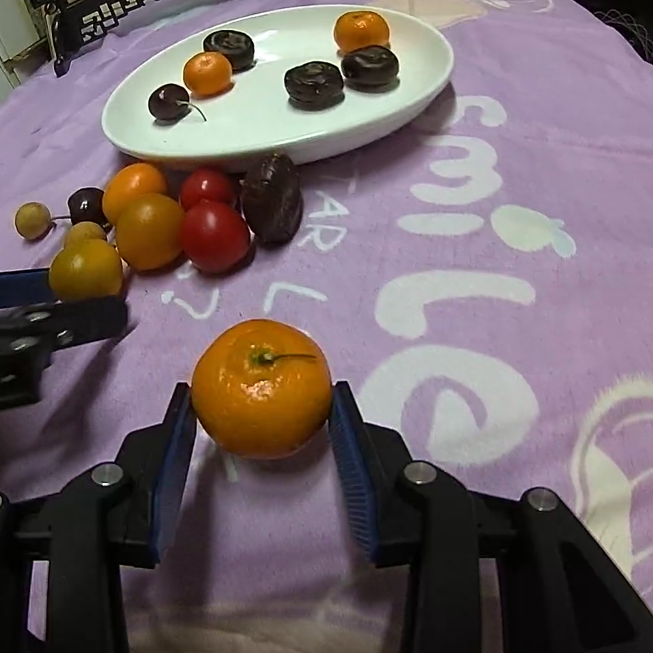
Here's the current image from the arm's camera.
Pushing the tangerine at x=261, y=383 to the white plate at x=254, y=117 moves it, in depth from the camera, farther
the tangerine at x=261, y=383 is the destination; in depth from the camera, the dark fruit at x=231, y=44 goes closer
